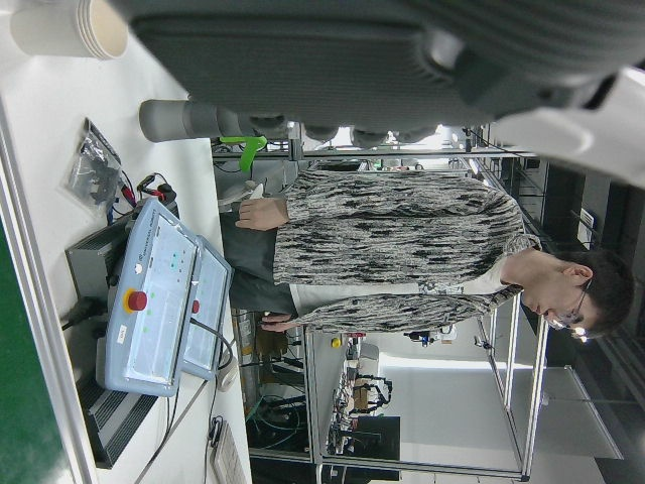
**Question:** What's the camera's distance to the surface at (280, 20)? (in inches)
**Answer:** about 2.9 in

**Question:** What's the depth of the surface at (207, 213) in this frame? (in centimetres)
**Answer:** about 113.1 cm

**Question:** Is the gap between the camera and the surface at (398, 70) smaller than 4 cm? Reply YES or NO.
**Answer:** NO

